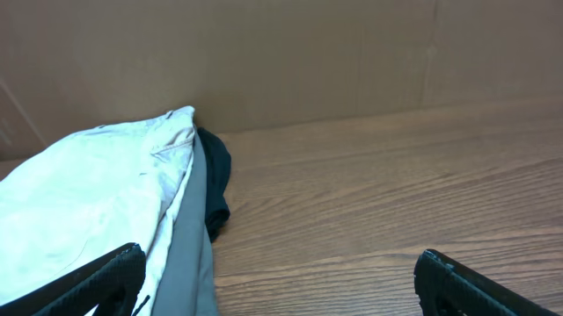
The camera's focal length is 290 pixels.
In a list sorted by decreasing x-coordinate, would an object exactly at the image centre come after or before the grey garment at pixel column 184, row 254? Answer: before
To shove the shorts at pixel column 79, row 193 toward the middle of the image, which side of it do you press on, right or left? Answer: left
